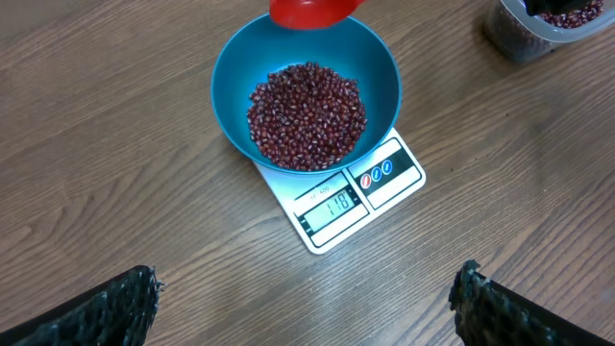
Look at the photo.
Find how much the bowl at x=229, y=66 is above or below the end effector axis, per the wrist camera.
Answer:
Should be 3.4cm up.
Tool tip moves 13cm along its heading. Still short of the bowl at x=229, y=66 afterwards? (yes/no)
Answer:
yes
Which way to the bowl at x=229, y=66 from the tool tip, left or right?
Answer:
It's left for the bowl at x=229, y=66.
